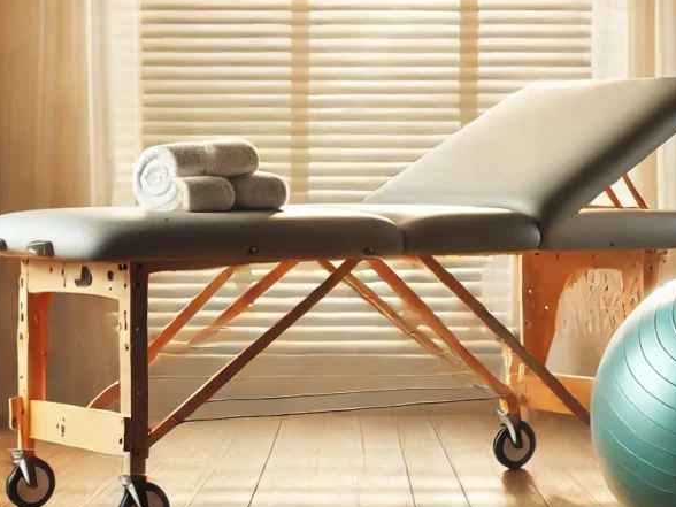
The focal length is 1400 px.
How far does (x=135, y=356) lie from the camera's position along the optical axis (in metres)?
2.37

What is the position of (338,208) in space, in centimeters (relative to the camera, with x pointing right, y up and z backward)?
(0, 8, -255)

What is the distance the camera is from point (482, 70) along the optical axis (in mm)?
3971

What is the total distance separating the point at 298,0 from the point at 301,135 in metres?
0.38

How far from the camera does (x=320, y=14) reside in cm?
397

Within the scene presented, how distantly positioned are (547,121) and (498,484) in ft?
2.53

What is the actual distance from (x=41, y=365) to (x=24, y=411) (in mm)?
94

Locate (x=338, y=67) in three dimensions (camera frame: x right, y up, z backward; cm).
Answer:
(0, 53, -398)

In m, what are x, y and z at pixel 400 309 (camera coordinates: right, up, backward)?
(0.18, -0.16, -3.95)

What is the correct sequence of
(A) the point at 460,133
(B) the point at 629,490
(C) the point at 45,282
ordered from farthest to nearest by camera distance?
1. (A) the point at 460,133
2. (C) the point at 45,282
3. (B) the point at 629,490

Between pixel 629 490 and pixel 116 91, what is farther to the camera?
pixel 116 91

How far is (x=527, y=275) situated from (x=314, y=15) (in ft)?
3.99

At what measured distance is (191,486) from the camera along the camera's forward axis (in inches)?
113

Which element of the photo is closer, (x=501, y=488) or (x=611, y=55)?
(x=501, y=488)

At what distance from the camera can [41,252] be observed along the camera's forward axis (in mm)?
2377

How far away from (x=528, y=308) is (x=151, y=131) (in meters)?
1.36

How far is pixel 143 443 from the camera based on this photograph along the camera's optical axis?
2380 mm

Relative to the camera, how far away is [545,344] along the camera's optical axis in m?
3.10

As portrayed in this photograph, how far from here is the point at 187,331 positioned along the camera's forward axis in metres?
3.92

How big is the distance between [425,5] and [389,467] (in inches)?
58.0

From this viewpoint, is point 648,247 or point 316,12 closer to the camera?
point 648,247

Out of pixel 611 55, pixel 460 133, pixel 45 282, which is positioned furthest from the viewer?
pixel 611 55

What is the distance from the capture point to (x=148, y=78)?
3.97m
